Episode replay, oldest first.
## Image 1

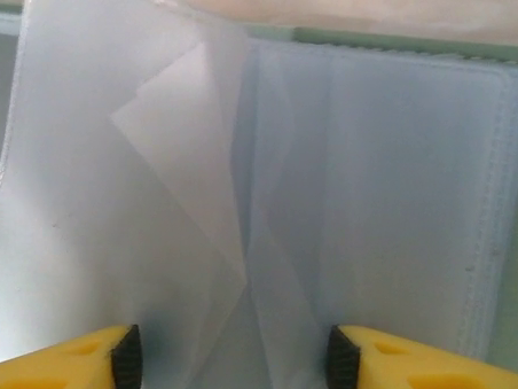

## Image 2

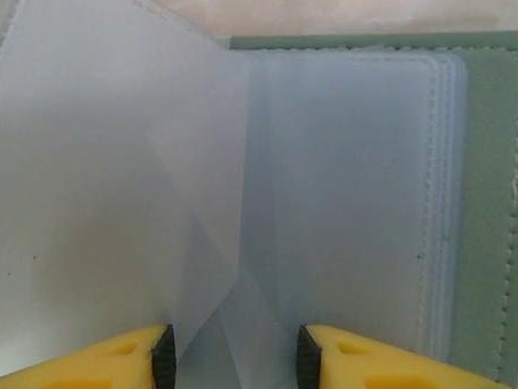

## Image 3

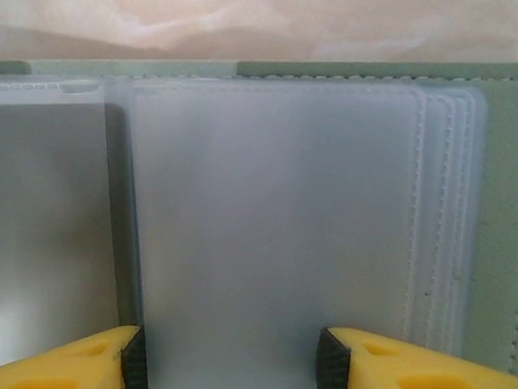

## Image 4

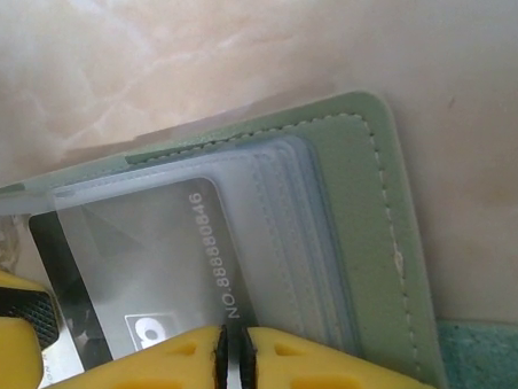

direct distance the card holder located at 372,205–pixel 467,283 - 2 cm
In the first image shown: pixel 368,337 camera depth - 8 cm
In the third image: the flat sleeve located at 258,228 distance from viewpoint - 8 cm
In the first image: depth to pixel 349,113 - 9 cm
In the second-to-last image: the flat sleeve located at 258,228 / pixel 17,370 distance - 5 cm
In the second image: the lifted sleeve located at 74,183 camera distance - 9 cm
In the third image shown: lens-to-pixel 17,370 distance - 7 cm
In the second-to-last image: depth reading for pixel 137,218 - 9 cm
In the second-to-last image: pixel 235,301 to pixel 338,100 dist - 4 cm
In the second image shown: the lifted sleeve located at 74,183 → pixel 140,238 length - 2 cm
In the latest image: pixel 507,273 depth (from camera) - 7 cm
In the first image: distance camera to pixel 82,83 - 9 cm
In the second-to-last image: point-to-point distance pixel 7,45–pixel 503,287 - 11 cm
